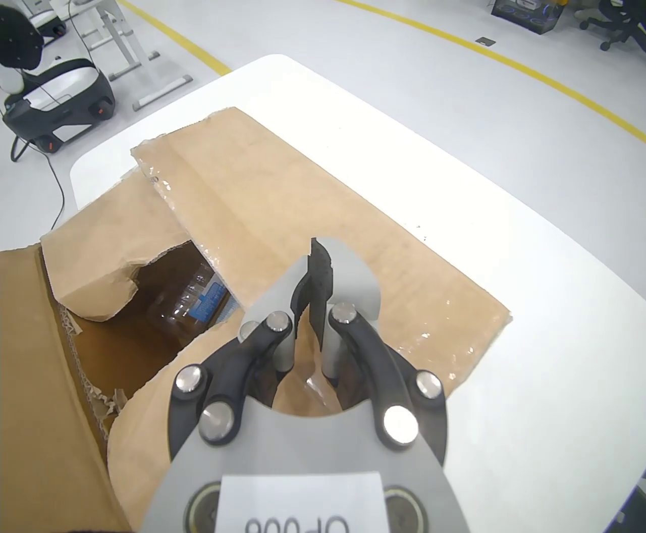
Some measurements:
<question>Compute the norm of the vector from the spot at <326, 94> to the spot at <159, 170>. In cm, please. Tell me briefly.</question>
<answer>The distance from the spot at <326, 94> to the spot at <159, 170> is 43.8 cm.</answer>
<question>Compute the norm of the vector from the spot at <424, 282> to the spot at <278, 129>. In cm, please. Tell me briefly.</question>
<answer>The distance from the spot at <424, 282> to the spot at <278, 129> is 45.1 cm.</answer>
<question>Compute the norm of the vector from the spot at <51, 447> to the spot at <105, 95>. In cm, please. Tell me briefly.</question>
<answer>The distance from the spot at <51, 447> to the spot at <105, 95> is 222.1 cm.</answer>
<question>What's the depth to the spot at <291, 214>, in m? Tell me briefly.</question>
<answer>The estimated depth of the spot at <291, 214> from the camera is 0.184 m.</answer>
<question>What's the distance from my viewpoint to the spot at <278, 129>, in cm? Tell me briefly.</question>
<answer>The distance between the lens and the spot at <278, 129> is 48.0 cm.</answer>
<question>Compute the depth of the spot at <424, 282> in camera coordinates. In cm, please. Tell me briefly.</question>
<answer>Measured from the camera, the spot at <424, 282> is 15.1 cm away.</answer>
